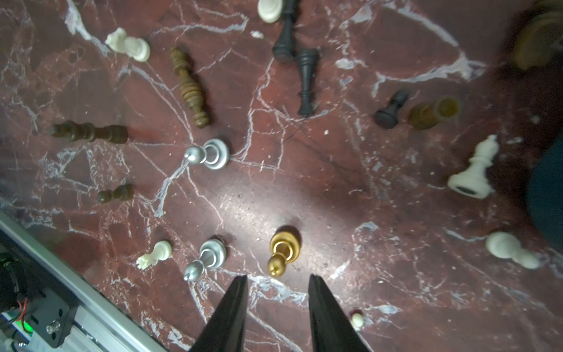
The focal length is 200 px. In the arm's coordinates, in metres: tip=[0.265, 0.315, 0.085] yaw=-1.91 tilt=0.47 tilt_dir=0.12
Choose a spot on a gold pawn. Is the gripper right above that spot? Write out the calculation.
Gold pawn: pixel (283, 250)
Spot straight below the gripper: (295, 235)
Offset right in the image ~ -0.008 m
Offset up in the image ~ -0.009 m
Image right, in the arm's axes = (cos(yaw), sin(yaw)) = (cos(-1.91), sin(-1.91)) = (-0.333, -0.943)
Image up, in the arm's axes = (-sin(yaw), cos(yaw)) = (0.943, -0.333)
Move = offset right * image right + offset up * image up = -0.008 * (-0.333, -0.943) + (-0.009) * (0.943, -0.333) = (-0.006, 0.011) m
Target = tip + move = (0.265, 0.315) + (-0.006, 0.011) = (0.259, 0.326) m
Distance to move = sqrt((-0.006)**2 + 0.011**2) = 0.013 m
Lined up (within 0.02 m)? 0.013 < 0.02, so yes
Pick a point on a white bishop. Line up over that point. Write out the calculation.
White bishop: pixel (475, 170)
Spot straight below the gripper: (295, 235)
Offset right in the image ~ 0.115 m
Offset up in the image ~ 0.051 m
Image right, in the arm's axes = (cos(yaw), sin(yaw)) = (cos(-1.91), sin(-1.91)) = (-0.333, -0.943)
Image up, in the arm's axes = (-sin(yaw), cos(yaw)) = (0.943, -0.333)
Move = offset right * image right + offset up * image up = 0.115 * (-0.333, -0.943) + 0.051 * (0.943, -0.333) = (0.010, -0.125) m
Target = tip + move = (0.265, 0.315) + (0.010, -0.125) = (0.275, 0.190) m
Distance to move = sqrt(0.010**2 + (-0.125)**2) = 0.125 m
Already lined up (within 0.02 m)? 0.125 >= 0.02, so no
